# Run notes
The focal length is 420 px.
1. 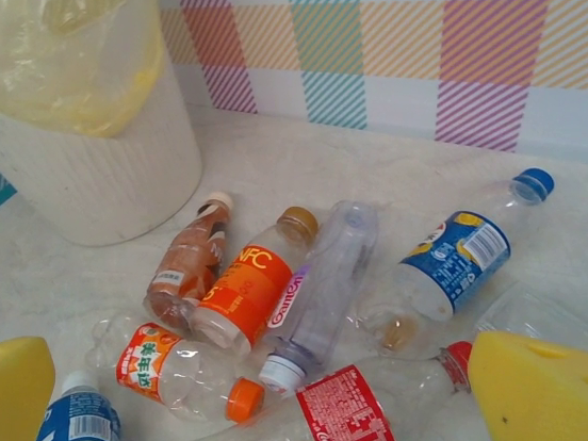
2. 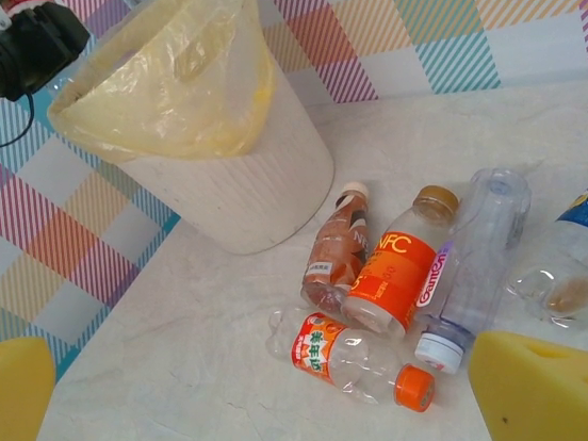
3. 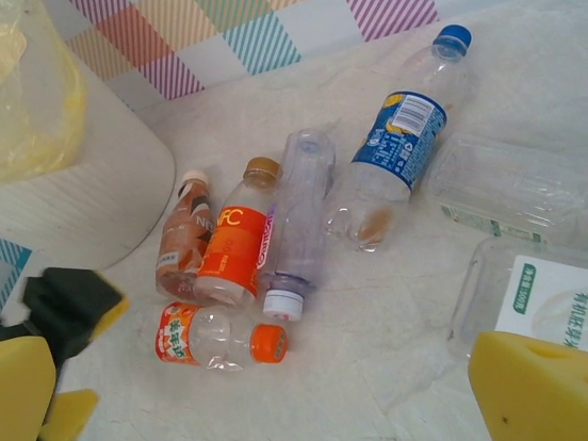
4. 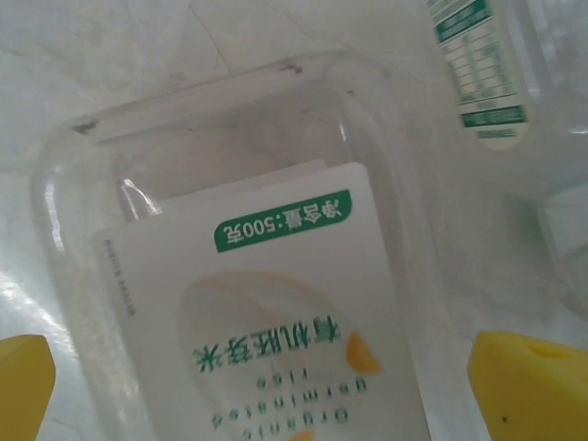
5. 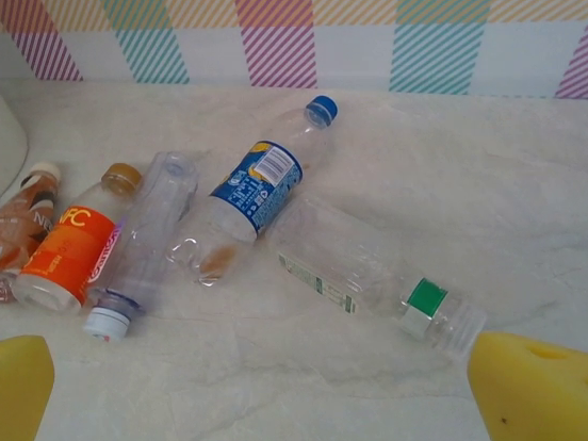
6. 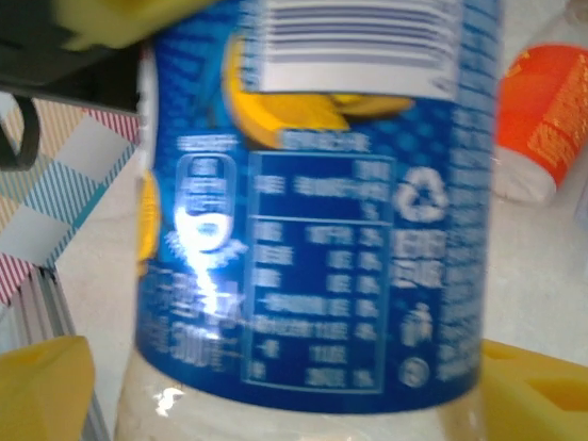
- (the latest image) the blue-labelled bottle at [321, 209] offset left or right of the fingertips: 0.007 m right
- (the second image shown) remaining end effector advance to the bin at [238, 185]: 0.372 m
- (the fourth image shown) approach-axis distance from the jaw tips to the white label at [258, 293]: 0.005 m
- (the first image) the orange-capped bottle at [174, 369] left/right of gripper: left
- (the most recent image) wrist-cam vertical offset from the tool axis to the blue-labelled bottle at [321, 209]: 0.049 m up
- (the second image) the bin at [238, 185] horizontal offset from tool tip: 0.020 m left
